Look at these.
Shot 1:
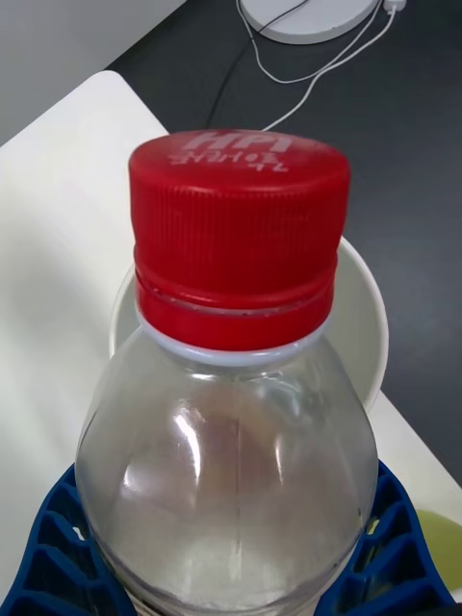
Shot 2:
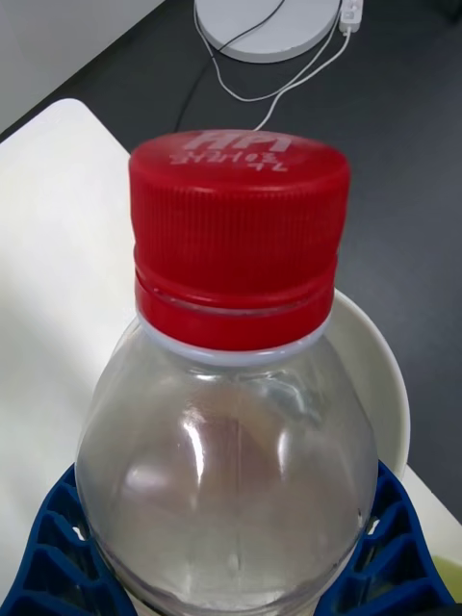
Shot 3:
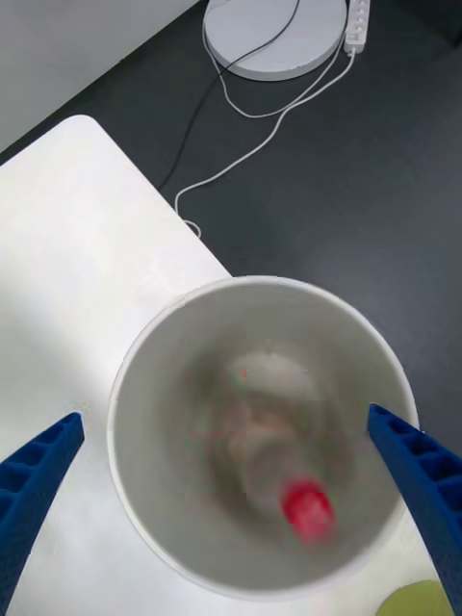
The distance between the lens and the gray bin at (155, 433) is 325 millimetres.
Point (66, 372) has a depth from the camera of 526 millimetres.
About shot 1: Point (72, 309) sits 580 millimetres from the camera.
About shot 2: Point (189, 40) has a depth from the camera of 1579 millimetres.
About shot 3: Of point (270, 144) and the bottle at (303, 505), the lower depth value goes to the bottle at (303, 505).
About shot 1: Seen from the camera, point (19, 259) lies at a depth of 617 millimetres.
